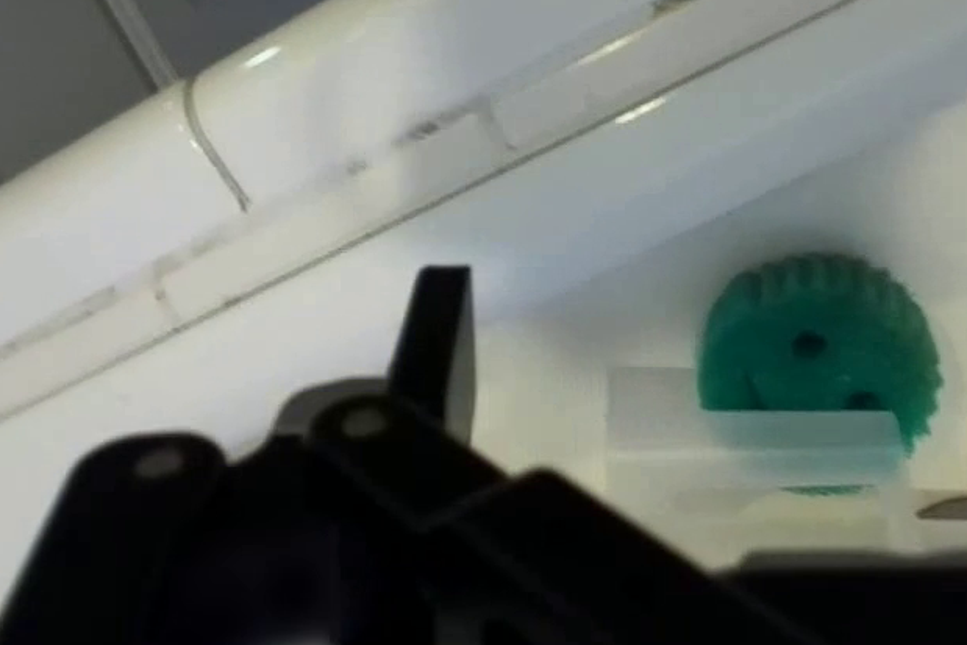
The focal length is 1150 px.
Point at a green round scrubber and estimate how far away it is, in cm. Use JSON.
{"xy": [819, 339], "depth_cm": 46.9}
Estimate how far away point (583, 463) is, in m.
0.534
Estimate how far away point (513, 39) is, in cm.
29.3
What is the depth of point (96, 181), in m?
0.328
